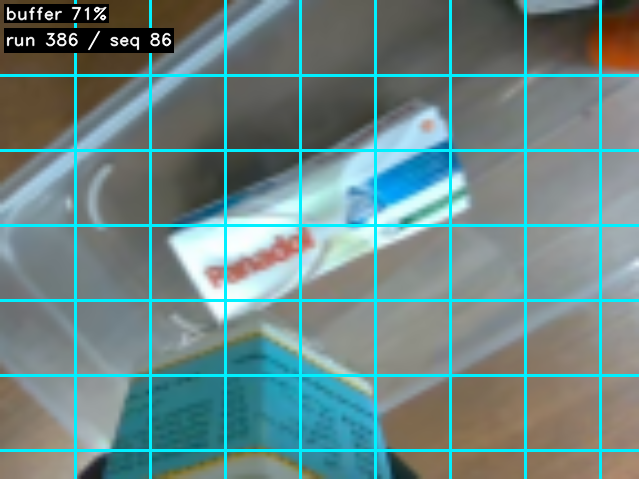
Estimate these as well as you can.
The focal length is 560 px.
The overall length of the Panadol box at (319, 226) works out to 12.1 centimetres.
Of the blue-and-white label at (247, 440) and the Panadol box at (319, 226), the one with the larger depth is the Panadol box.
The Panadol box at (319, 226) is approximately 4.6 centimetres in width.
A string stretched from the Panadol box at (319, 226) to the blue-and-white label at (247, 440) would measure 16.9 centimetres.
